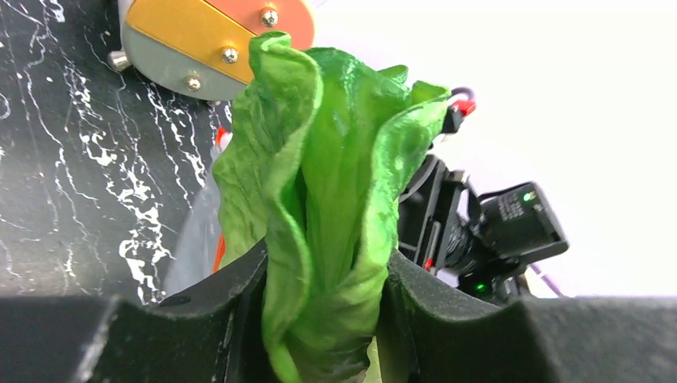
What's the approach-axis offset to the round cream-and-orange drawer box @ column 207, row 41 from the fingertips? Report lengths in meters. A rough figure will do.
0.34 meters

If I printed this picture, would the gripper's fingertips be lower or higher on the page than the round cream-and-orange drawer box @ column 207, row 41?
Lower

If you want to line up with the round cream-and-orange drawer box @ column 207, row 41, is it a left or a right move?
Left

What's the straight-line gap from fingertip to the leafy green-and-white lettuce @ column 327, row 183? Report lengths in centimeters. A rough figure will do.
7 centimeters

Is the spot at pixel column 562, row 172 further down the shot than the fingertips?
No

